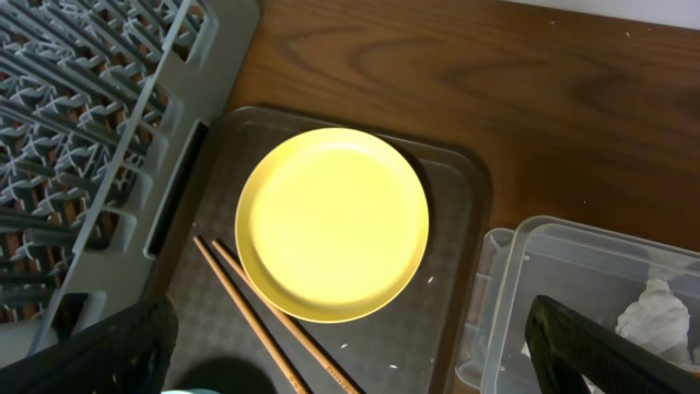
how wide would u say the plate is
I'd estimate 18.5 cm.

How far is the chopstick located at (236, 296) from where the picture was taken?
The chopstick located at (236, 296) sits about 34.7 cm away.

